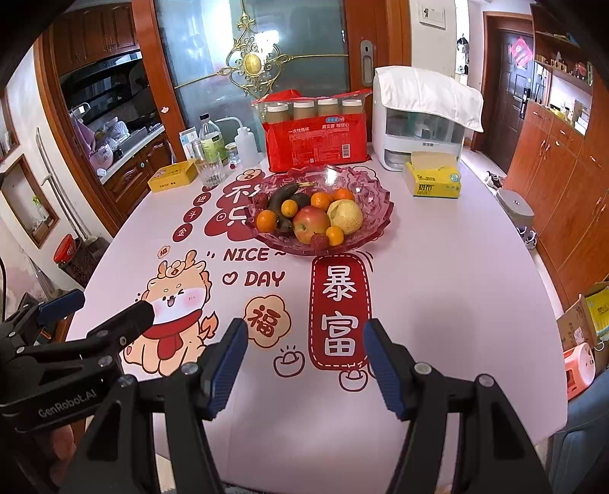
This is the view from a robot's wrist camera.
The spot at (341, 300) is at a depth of 36 cm.
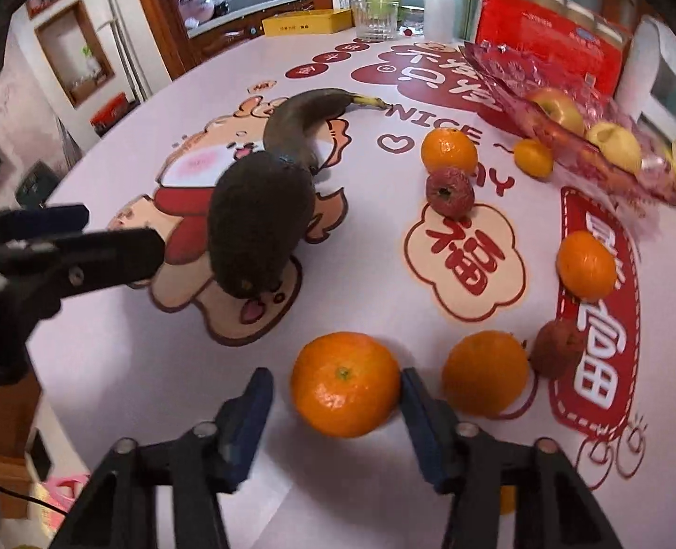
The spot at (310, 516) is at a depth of 10 cm.
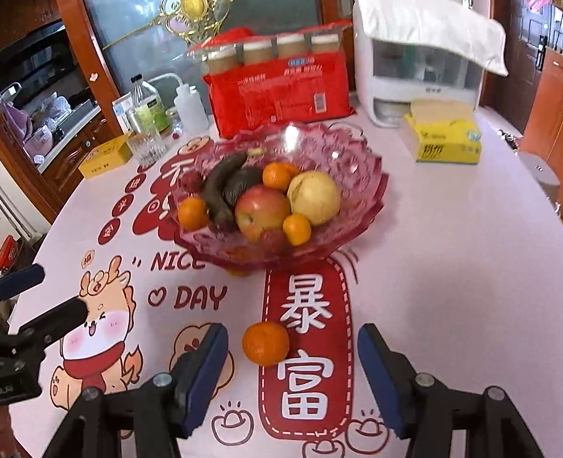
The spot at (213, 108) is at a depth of 48 cm.
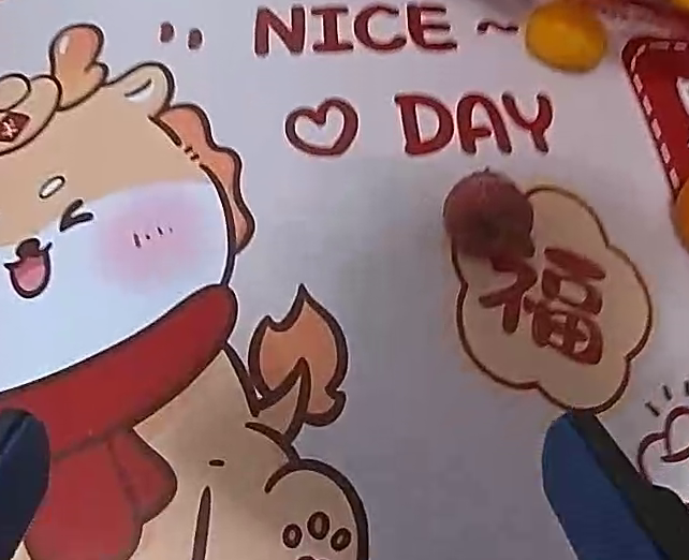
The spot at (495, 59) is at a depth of 28 cm.
